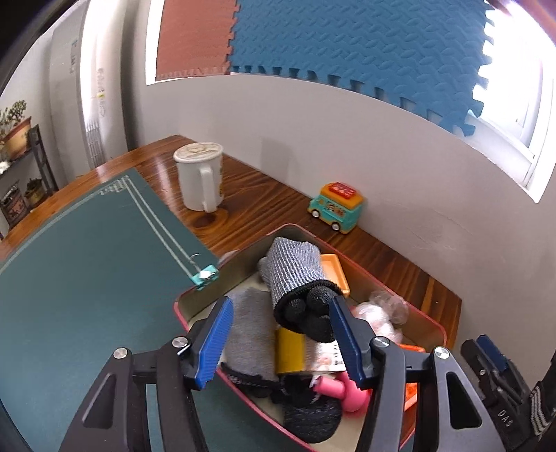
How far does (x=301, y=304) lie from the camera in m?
0.13

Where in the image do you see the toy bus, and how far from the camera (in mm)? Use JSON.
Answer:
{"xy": [336, 207], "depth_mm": 335}

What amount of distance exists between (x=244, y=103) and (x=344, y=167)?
0.28 metres

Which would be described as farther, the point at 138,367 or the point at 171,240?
the point at 171,240

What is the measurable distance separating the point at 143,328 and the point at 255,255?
0.17 metres

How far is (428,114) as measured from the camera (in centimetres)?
21.9

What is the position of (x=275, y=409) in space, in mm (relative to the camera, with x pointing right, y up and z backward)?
(-6, -159, -161)

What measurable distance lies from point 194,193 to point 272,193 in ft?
0.52

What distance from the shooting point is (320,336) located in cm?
12.1

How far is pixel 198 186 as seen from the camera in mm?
315

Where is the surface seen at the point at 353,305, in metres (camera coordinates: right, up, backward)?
(0.092, -0.078, -0.253)

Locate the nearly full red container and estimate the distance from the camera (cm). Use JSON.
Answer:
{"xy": [439, 326], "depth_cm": 17.3}

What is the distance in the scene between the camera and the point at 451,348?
0.21 meters

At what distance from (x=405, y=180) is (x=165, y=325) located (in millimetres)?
377

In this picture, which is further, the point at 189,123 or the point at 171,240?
the point at 189,123

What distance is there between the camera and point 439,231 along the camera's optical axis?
265mm

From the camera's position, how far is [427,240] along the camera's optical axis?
28.7cm

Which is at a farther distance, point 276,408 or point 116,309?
point 116,309

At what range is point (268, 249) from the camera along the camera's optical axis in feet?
0.87
